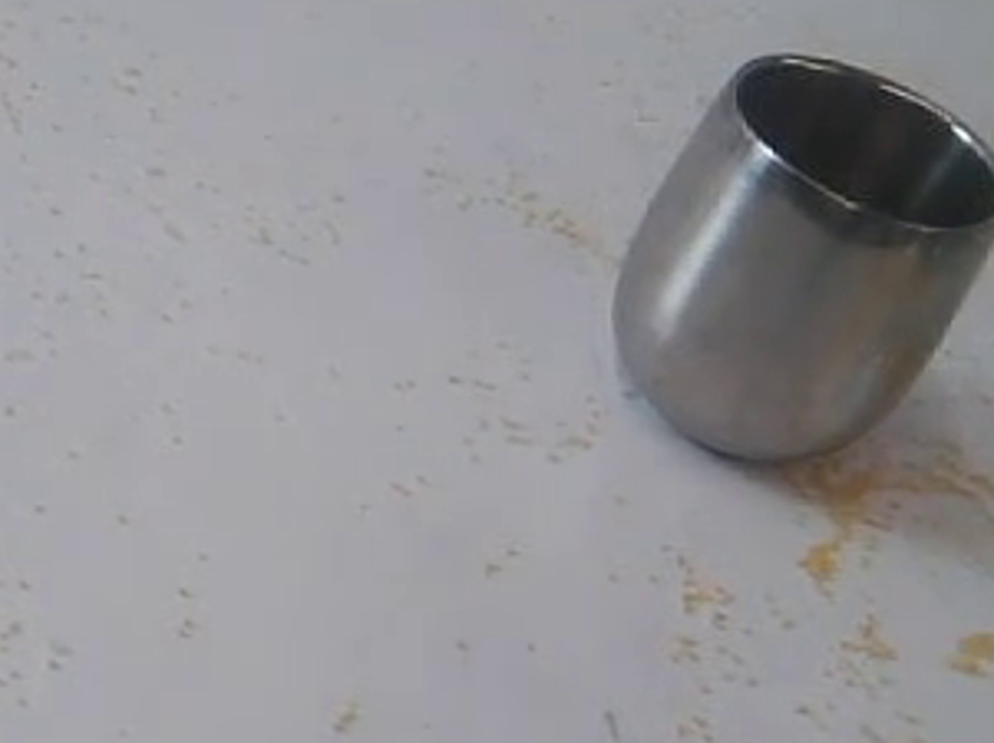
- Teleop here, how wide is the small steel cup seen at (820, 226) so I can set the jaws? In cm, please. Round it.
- 7 cm.
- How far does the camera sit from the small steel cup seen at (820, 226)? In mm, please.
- 332 mm.
